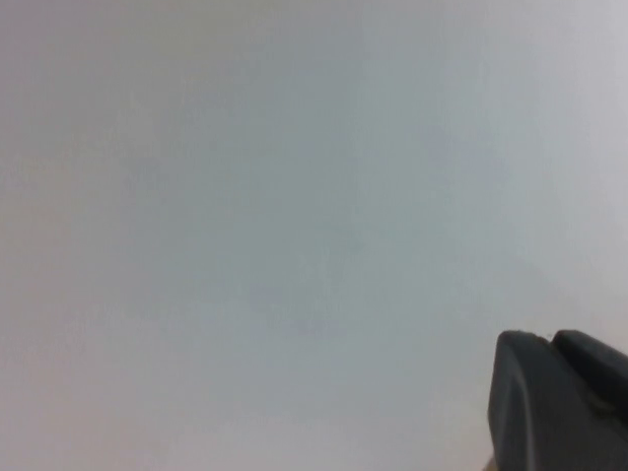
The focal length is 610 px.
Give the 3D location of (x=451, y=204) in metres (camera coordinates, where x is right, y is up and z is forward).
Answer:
(0.098, 0.022, 0.440)

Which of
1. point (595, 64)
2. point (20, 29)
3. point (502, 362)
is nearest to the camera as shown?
point (502, 362)

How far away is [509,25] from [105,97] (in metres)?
0.270

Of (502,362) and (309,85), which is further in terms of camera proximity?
(309,85)

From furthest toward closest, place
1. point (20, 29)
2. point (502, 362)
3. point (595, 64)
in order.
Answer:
point (595, 64) → point (20, 29) → point (502, 362)

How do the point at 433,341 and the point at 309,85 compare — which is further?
the point at 433,341

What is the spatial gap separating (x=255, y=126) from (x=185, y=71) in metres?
0.056

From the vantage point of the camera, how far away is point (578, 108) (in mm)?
438

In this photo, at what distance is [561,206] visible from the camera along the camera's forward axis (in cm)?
45.1

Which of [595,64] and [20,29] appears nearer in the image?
[20,29]

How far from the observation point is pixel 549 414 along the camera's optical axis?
3.21 inches

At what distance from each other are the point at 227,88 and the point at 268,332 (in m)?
0.172

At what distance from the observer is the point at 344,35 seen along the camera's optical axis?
40.7cm

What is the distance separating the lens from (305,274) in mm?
439

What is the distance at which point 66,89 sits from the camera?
394 millimetres

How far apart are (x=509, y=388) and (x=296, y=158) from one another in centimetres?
33.2

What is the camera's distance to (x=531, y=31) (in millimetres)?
421

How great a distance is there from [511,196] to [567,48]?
10.6cm

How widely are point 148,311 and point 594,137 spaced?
1.107 feet

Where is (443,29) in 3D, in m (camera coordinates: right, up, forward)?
(0.086, 0.135, 0.413)

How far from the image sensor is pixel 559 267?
1.512ft

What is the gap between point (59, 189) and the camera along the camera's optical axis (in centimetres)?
40.7

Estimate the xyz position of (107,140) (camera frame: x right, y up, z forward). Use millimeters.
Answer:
(-135, 62, 404)
